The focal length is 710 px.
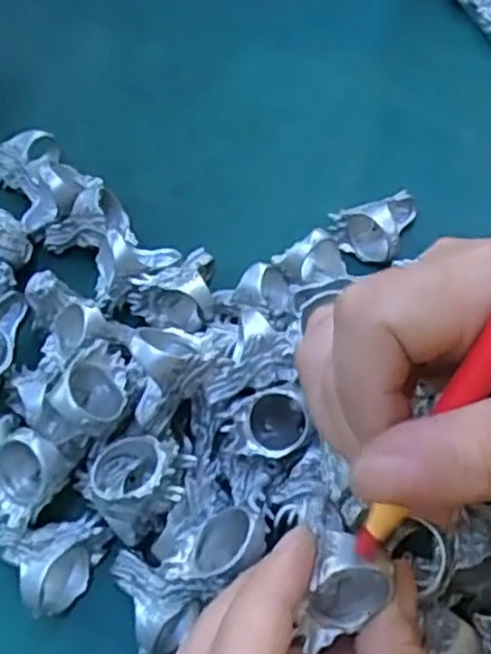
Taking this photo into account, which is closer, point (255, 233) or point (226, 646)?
point (226, 646)

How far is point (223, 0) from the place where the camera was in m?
0.411

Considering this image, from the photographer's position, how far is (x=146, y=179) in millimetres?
355

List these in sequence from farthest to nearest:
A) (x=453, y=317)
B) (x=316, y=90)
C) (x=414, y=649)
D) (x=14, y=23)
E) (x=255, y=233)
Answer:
(x=14, y=23) > (x=316, y=90) > (x=255, y=233) > (x=414, y=649) > (x=453, y=317)

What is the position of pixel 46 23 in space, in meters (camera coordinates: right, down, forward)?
(-0.119, -0.183, 0.426)

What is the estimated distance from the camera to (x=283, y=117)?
36.5 centimetres

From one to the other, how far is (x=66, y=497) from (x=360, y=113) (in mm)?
227

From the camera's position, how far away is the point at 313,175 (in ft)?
1.148

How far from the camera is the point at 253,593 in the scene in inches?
7.31

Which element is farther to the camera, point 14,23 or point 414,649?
point 14,23

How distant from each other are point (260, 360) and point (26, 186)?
6.37 inches

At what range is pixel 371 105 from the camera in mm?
360

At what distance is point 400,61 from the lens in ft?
1.215

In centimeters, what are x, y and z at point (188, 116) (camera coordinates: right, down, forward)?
(-3.0, -11.2, 37.3)

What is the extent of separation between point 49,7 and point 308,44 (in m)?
0.165

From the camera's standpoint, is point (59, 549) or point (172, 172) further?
point (172, 172)

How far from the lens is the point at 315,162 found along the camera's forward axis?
352mm

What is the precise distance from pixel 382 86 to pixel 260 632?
0.280 meters

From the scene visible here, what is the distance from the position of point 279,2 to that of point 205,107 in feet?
0.298

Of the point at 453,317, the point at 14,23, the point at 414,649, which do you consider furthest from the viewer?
the point at 14,23

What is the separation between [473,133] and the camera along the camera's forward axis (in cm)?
33.9

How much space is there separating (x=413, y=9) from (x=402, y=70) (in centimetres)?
4.5

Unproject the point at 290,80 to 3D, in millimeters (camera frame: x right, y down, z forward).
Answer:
(24, -134, 375)
